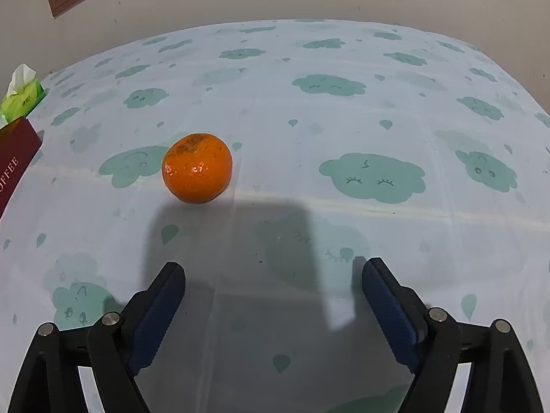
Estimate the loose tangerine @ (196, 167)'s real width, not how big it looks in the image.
4.1 cm.
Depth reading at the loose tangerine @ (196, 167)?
13.3 cm.
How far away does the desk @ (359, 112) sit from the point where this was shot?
20.1 cm.
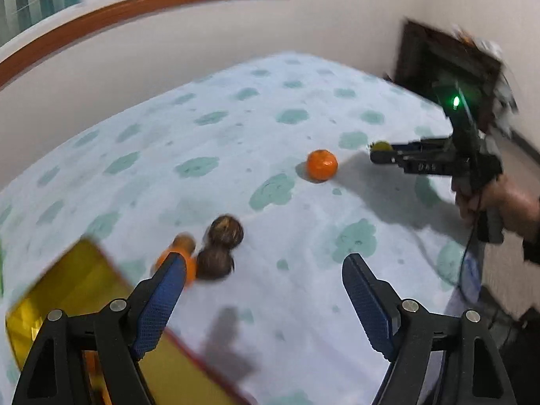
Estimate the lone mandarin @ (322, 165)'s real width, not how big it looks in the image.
4.4 cm.
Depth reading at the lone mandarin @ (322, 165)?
30.0 cm.
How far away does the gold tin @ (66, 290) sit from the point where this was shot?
19.1 cm.
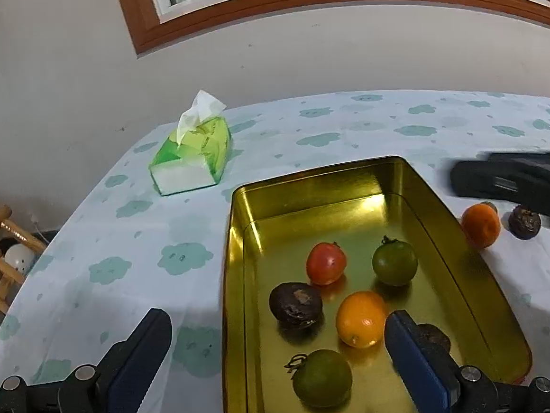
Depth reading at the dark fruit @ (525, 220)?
20.6 cm.
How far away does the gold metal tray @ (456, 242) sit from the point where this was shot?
19.4 cm.
